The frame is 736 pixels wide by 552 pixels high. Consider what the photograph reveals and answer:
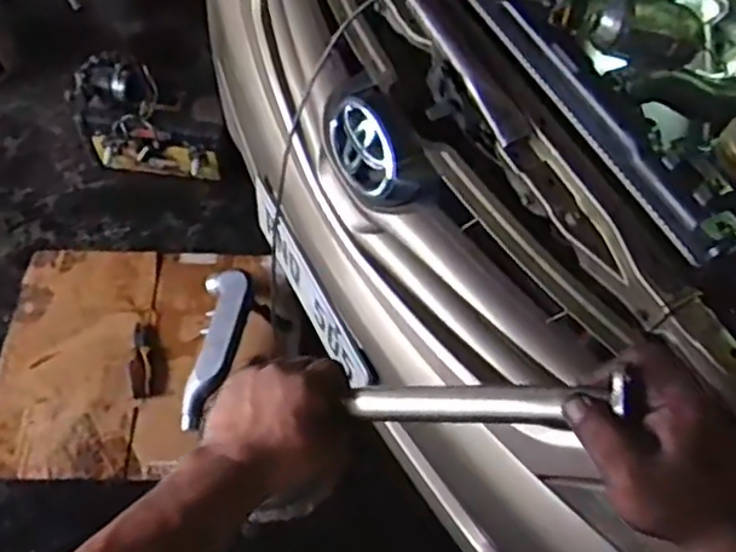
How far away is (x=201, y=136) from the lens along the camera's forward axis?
1.780 metres

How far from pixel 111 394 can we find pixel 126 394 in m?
0.030

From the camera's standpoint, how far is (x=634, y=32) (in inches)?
32.61

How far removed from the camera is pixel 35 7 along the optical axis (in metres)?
2.205

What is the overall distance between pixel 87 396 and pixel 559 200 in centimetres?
117.1

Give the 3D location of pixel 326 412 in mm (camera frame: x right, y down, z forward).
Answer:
(-30, 97, 524)

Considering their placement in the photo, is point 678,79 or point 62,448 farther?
point 62,448

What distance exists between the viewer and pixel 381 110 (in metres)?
0.899

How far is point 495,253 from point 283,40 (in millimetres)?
486

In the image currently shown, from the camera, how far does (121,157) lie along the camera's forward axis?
6.003 ft

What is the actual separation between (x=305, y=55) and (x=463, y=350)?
0.465m

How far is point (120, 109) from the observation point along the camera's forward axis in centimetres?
173.8

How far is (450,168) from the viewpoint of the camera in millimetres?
853

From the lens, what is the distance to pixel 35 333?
1656 mm

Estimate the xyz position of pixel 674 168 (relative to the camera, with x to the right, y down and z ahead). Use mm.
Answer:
(317, -111, 761)

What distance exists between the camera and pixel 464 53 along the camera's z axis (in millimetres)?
886

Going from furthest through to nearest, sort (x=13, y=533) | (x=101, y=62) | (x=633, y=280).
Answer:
(x=101, y=62)
(x=13, y=533)
(x=633, y=280)

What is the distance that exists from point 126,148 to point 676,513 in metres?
1.659

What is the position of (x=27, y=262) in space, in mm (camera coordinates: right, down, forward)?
(-809, -33, 1752)

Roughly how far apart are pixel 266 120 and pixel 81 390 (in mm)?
814

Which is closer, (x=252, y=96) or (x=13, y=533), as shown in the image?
(x=252, y=96)

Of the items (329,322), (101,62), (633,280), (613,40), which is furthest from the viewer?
(101,62)

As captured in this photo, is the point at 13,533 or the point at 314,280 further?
the point at 13,533
